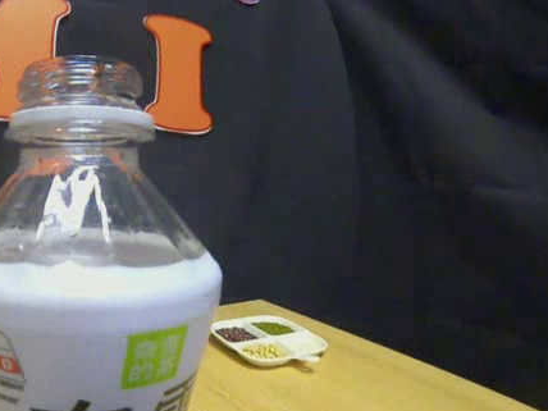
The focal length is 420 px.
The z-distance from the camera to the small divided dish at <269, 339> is 58 centimeters.
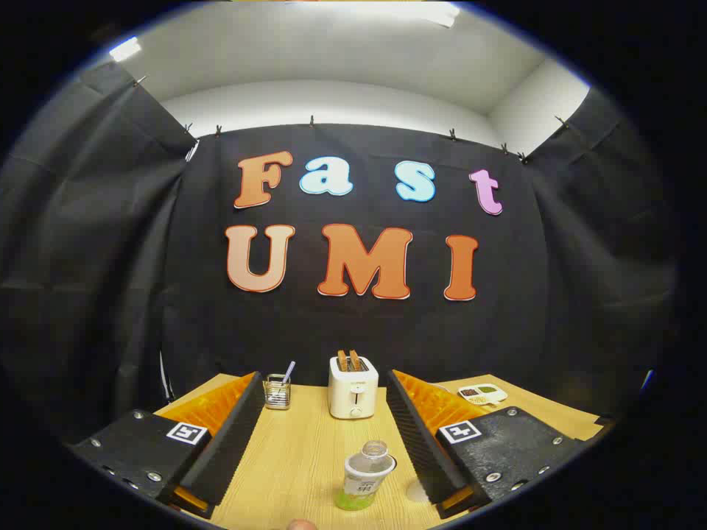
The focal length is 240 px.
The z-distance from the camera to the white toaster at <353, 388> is 51 centimeters.
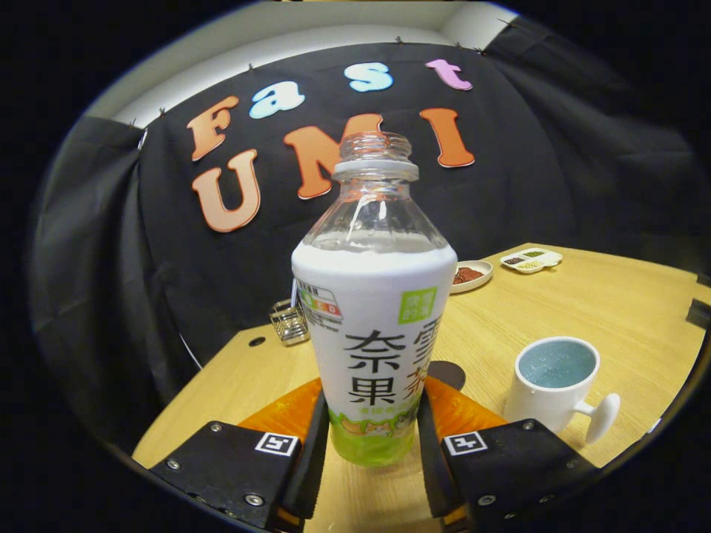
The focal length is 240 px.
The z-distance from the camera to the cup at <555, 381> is 14 centimeters.
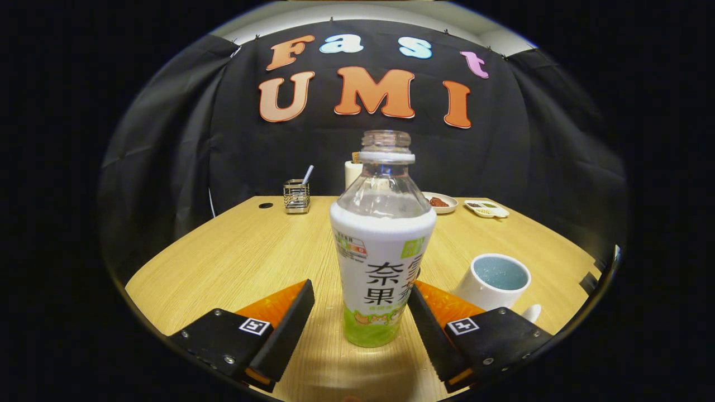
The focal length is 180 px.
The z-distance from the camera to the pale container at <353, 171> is 43 centimeters.
